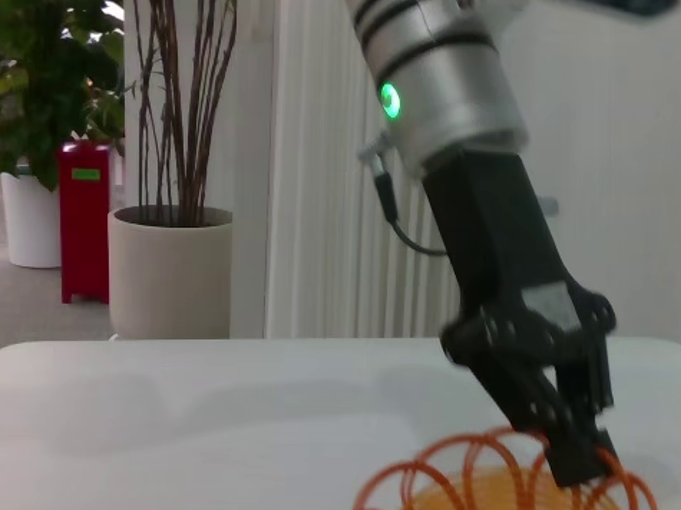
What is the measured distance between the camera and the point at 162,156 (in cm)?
258.4

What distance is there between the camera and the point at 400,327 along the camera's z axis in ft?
5.881

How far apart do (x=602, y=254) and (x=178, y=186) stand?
1.567 m

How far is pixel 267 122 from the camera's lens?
5.728ft

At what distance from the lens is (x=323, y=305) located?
1.756 m

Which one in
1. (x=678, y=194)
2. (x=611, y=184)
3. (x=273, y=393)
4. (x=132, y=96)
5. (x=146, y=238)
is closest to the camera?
(x=273, y=393)

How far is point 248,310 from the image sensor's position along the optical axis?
1.849 metres

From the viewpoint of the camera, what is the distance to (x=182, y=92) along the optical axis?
8.158ft

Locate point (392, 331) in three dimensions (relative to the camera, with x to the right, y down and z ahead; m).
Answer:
(0.107, 0.159, 1.788)

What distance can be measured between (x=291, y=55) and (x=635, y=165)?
2.567 ft

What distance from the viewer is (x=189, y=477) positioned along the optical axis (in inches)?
19.59

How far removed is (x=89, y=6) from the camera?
3.602 metres

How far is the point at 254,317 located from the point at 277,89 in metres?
0.475

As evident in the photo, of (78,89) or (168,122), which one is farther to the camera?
(78,89)

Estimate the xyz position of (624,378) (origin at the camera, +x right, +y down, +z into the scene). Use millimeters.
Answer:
(227, 99, 687)

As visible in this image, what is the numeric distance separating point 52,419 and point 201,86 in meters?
2.001

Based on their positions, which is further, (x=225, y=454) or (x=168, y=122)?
(x=168, y=122)

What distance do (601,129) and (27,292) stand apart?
2.734 meters

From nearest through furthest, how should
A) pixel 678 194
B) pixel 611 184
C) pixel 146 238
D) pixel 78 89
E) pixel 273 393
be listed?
pixel 273 393
pixel 678 194
pixel 611 184
pixel 146 238
pixel 78 89

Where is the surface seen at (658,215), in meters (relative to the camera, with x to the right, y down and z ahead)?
(0.384, -0.048, 1.035)

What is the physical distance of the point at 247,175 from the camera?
1.832 metres

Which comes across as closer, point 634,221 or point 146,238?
point 634,221

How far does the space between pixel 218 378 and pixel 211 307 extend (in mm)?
1744
